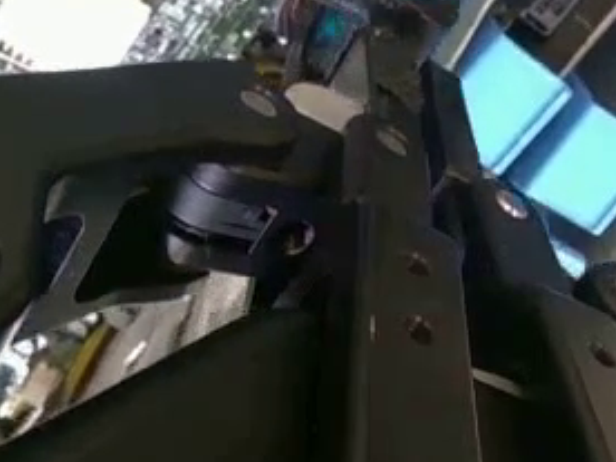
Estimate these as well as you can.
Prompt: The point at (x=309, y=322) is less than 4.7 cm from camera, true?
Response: Nope

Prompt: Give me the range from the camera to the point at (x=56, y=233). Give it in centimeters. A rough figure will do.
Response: It's 9 cm away.

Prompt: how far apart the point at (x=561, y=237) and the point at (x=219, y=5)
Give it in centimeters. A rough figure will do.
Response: About 17 cm.

